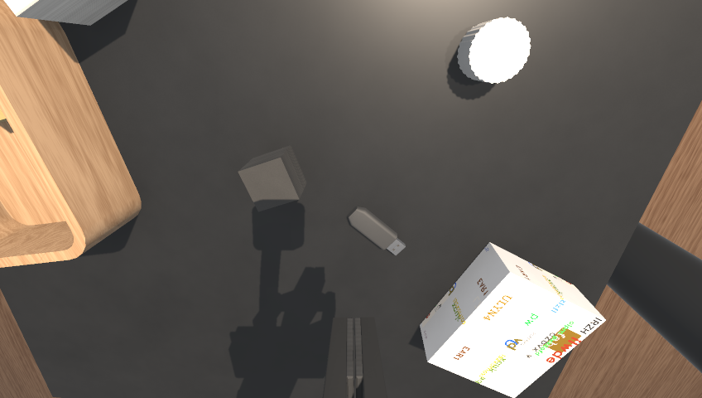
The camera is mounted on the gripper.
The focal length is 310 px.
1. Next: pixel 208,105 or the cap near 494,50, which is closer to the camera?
cap near 494,50
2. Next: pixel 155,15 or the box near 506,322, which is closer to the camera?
pixel 155,15
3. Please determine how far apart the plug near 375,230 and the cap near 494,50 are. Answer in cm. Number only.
14.7
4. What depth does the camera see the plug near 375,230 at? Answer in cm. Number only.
25.4
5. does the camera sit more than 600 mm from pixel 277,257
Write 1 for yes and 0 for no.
0
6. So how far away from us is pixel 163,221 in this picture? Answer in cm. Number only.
26.9
